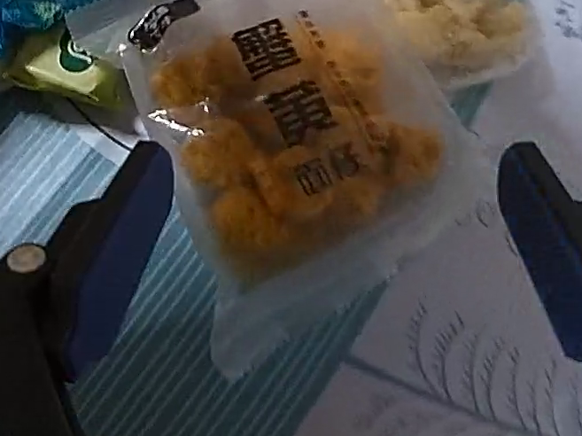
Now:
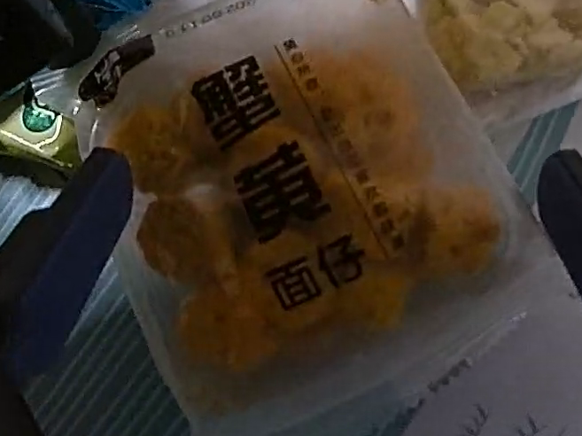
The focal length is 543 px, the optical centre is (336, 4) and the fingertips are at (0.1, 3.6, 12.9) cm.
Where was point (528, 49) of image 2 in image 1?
[455, 41]
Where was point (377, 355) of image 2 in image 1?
[360, 241]
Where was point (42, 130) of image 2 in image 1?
[77, 70]
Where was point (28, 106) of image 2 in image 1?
[65, 49]
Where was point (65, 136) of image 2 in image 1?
[102, 77]
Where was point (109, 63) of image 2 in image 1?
[157, 15]
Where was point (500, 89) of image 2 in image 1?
[436, 66]
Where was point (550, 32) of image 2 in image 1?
[471, 32]
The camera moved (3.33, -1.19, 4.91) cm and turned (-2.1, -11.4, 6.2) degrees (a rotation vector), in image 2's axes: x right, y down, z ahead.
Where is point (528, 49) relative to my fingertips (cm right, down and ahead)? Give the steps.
In image 1: (455, 41)
Lens distortion: too large to triangulate
Depth ≈ 12.9 cm
Right of the camera ≈ 4.8 cm
Down from the camera ≈ 1.1 cm
Offset = (right, down, depth) - fingertips = (4.8, 1.1, 12.9) - (0.1, 3.6, 12.9) = (4.7, -2.5, 0.0) cm
Between the fingers? no
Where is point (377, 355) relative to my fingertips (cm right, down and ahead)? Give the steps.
In image 1: (360, 241)
Lens distortion: too large to triangulate
Depth ≈ 8.9 cm
Right of the camera ≈ 0.8 cm
Down from the camera ≈ 6.8 cm
Offset = (right, down, depth) - fingertips = (0.8, 6.8, 8.9) - (0.1, 3.6, 12.9) = (0.7, 3.2, -4.0) cm
Between the fingers? no
